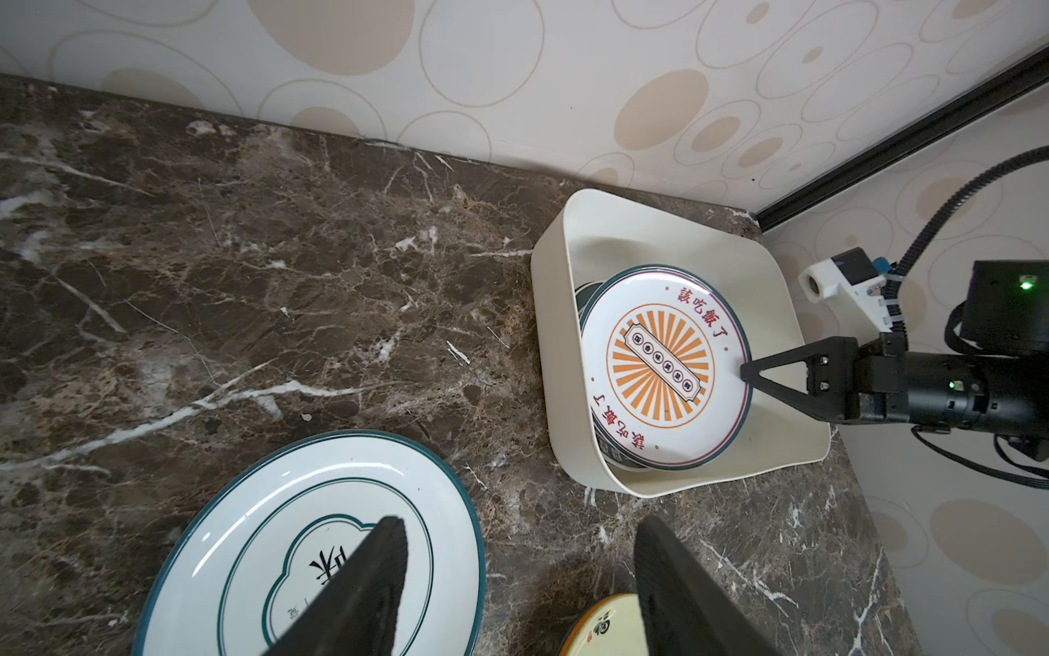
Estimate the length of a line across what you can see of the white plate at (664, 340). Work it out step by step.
Actual span ≈ 18.1 cm
Edge pixels: (661, 265), (672, 469)
Apparent span = √((672 - 661)² + (469 - 265)²) = 204 px
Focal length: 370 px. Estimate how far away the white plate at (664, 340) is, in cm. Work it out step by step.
Depth = focal length × actual span / apparent span = 370 × 18.1 / 204 = 32.8 cm
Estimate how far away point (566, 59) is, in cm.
33.1
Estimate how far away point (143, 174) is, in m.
0.244
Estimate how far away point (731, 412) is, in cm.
35.4
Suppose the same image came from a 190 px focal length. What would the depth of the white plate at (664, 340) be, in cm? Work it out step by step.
Depth = focal length × actual span / apparent span = 190 × 18.1 / 204 = 16.9 cm
